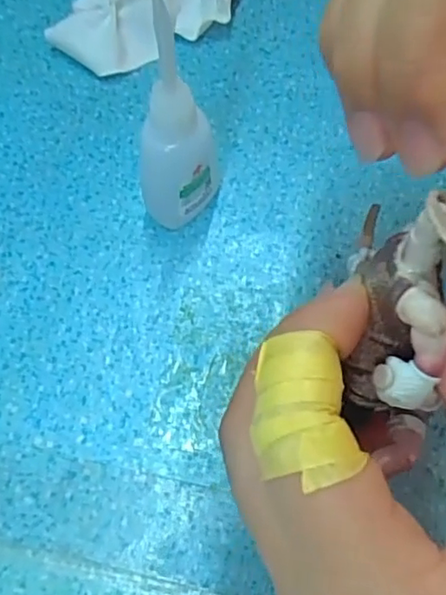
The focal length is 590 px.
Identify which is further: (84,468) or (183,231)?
(183,231)

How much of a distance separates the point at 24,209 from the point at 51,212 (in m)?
0.012

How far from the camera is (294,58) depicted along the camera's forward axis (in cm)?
28.7

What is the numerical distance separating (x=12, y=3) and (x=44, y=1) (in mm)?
16

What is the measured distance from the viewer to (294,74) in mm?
281

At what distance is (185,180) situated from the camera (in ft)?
0.740

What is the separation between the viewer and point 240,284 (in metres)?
0.238

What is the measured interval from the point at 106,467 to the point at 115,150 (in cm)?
13.8

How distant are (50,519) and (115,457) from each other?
0.029 meters

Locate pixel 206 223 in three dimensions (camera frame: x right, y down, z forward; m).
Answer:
(-0.007, -0.032, 0.250)

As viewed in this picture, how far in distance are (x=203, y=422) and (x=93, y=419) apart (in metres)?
0.040

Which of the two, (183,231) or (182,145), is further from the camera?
(183,231)

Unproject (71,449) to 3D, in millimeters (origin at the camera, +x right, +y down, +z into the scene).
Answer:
(-54, 54, 212)

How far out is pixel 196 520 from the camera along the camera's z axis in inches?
7.94

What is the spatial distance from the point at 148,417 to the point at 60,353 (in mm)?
43

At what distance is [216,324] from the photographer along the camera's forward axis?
0.231 m

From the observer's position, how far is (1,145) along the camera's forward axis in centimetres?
26.5

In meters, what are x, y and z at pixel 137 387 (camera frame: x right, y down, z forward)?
(-0.032, 0.034, 0.221)

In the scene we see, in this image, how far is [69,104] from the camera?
0.275 meters

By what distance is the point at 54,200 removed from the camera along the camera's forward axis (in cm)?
25.3
